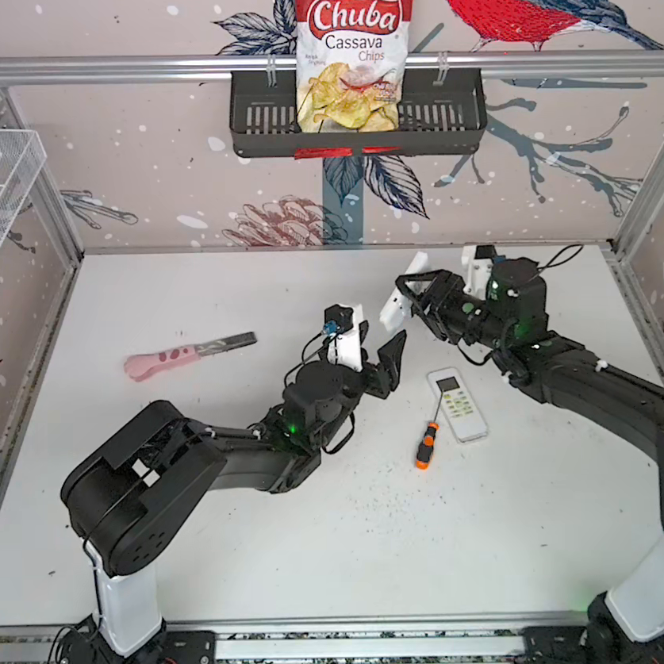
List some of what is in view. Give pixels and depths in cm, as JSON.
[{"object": "orange black screwdriver", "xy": [424, 454], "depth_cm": 91.5}, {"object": "pink handled knife", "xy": [150, 363], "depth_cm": 102.3}, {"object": "Chuba cassava chips bag", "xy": [354, 21], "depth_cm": 84.1}]
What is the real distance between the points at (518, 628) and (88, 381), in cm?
79.2
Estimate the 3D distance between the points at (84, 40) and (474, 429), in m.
0.898
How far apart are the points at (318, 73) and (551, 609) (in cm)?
84.3
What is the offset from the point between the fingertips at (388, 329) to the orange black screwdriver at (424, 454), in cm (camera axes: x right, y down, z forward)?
6.3, 20.2, 5.7
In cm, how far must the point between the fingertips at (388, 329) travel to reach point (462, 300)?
12.0
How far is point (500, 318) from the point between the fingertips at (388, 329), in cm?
18.0
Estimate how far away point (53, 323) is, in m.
1.178
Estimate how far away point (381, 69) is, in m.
0.877
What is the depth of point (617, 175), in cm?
114.4
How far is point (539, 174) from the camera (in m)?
1.156
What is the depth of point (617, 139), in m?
1.081
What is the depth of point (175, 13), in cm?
91.4
